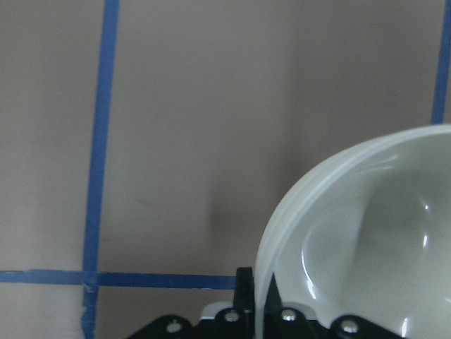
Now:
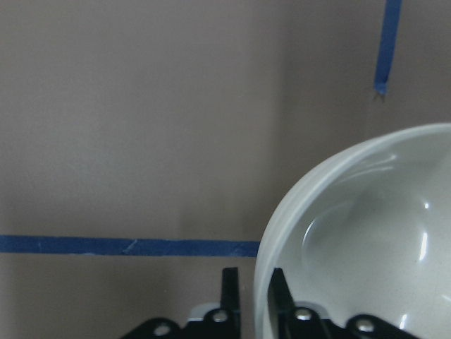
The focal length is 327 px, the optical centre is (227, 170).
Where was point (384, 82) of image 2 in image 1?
hidden
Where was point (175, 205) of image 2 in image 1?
hidden
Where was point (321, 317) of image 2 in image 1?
on the gripper
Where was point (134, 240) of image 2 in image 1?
hidden
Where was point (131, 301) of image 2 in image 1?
hidden
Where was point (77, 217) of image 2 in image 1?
[204, 259]
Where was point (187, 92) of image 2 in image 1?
[286, 164]
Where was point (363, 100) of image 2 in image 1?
hidden
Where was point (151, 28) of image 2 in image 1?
[261, 119]
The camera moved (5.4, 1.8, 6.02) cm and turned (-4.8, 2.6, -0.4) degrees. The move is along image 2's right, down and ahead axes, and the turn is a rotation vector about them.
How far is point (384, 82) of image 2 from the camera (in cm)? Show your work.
Same point in image 1: hidden, so can't triangulate
Depth ≈ 19.2 cm
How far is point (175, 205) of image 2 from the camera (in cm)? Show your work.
Same point in image 1: hidden, so can't triangulate
Depth ≈ 18.5 cm
